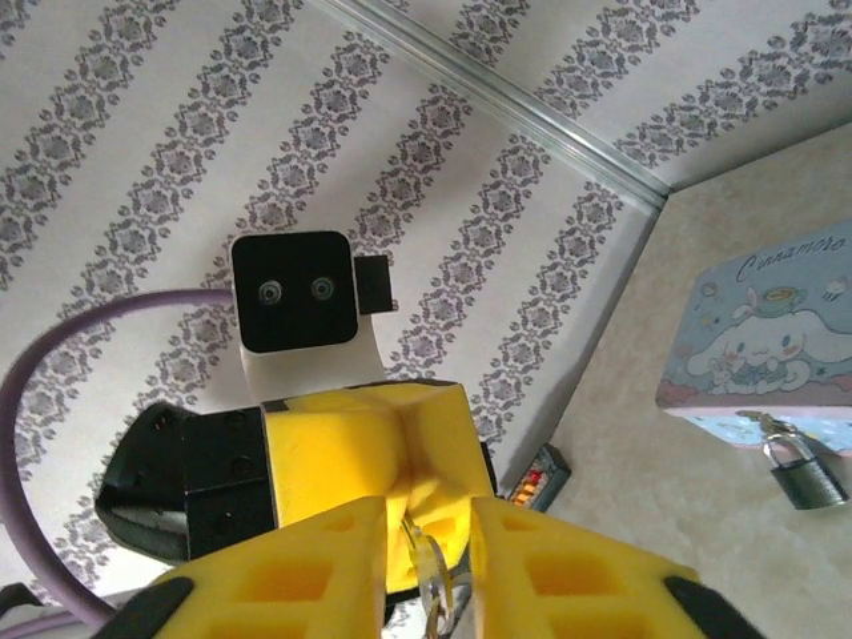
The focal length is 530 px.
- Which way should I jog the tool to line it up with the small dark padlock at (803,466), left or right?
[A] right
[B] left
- A
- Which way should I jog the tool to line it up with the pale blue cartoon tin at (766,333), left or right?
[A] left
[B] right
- B
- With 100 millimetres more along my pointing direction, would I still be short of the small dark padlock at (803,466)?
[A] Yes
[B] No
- A
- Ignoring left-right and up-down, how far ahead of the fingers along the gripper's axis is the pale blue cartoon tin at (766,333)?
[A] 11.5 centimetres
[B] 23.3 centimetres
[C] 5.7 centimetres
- B
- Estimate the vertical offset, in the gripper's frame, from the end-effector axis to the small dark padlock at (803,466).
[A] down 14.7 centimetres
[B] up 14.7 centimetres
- A
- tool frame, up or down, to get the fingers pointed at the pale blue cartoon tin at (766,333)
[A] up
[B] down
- B
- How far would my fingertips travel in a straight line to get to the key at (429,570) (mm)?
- 14 millimetres
